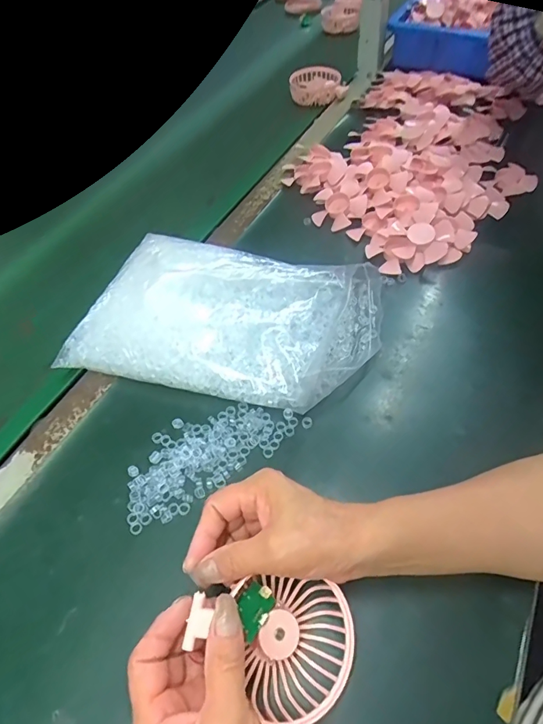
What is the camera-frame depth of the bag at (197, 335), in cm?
43.6
